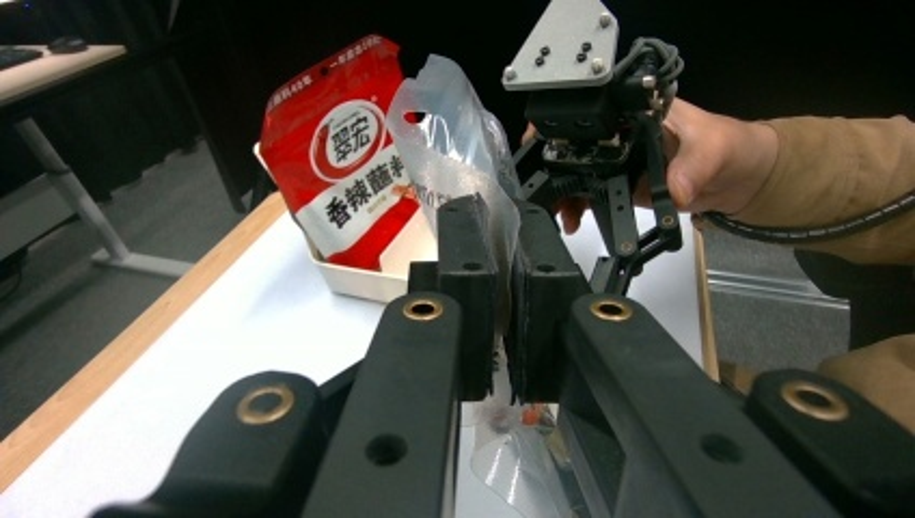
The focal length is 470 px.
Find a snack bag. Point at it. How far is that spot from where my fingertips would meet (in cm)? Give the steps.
Where the fingertips would meet: pixel (478, 239), depth ≈ 10.8 cm
Snack bag: pixel (329, 152), depth ≈ 40.7 cm
Forward = object depth − fingertip depth = 40.7 − 10.8 = 29.9 cm
Right of the fingertips ≈ -11.6 cm
Down from the fingertips ≈ -8.9 cm
Distance = √(forward² + right² + down²) = √(29.9² + (-11.6)² + (-8.9)²) = 33.3 cm
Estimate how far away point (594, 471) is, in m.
0.073
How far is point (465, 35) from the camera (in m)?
1.016
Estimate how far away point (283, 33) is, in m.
1.263
